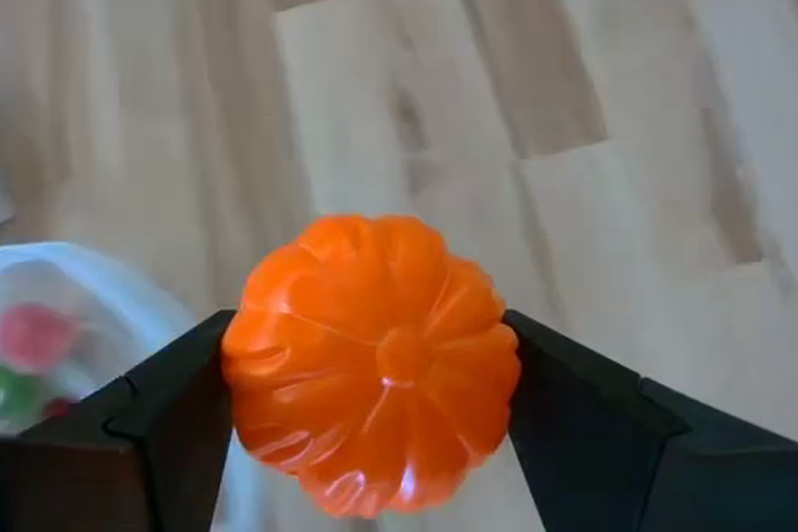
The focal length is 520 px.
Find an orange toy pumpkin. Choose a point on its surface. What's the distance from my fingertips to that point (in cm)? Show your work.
Where the fingertips would meet: pixel (376, 338), depth ≈ 11.0 cm
Orange toy pumpkin: pixel (373, 365), depth ≈ 8.1 cm
Forward = object depth − fingertip depth = 8.1 − 11.0 = -2.9 cm
Right of the fingertips ≈ -0.3 cm
Down from the fingertips ≈ -0.1 cm
Straight-line distance = √(forward² + right² + down²) = √((-2.9)² + (-0.3)² + (-0.1)²) = 2.9 cm
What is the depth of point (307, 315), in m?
0.084
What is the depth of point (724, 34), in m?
0.221
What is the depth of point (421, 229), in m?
0.095
